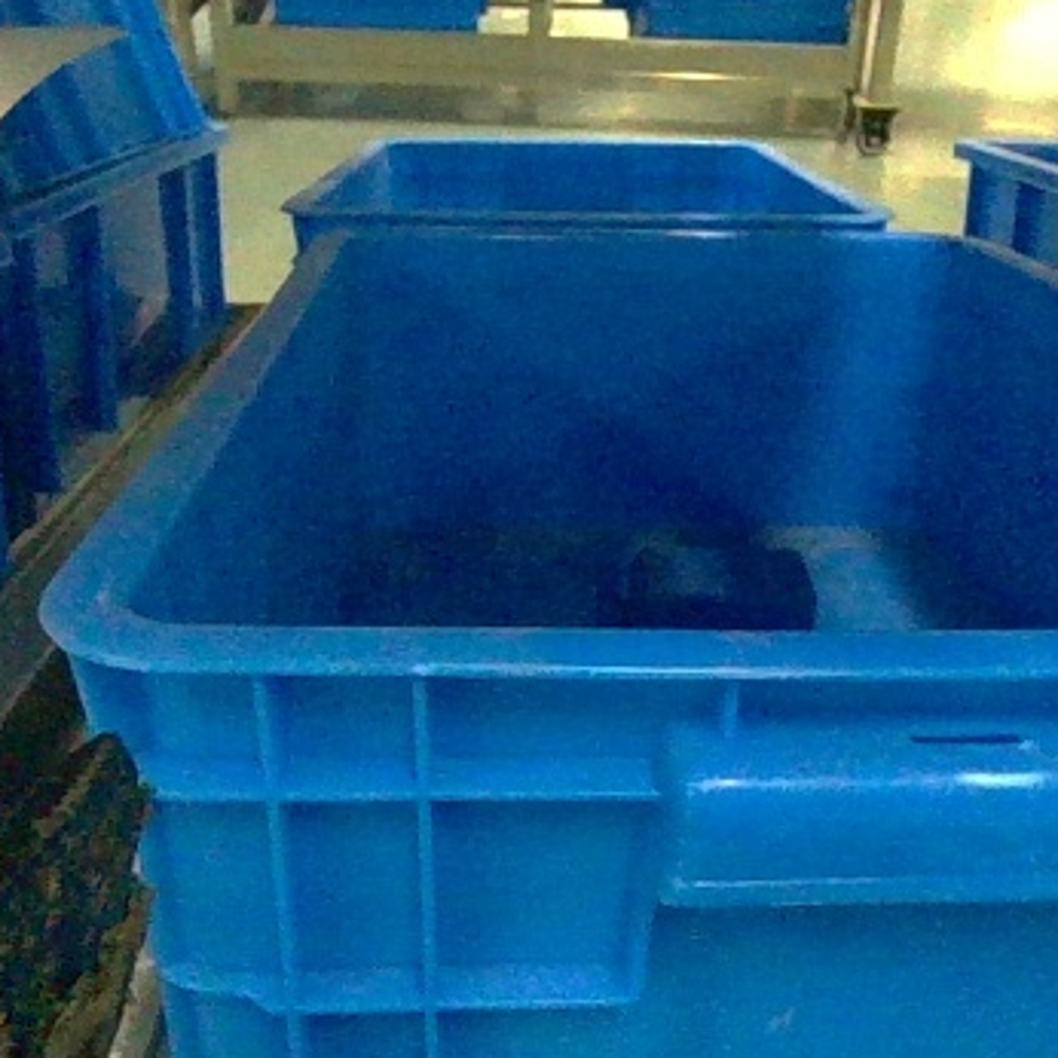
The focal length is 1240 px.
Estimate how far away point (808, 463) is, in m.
0.640
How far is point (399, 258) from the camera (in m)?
0.594
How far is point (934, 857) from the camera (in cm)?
20.8
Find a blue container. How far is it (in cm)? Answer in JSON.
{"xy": [414, 188], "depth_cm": 102.1}
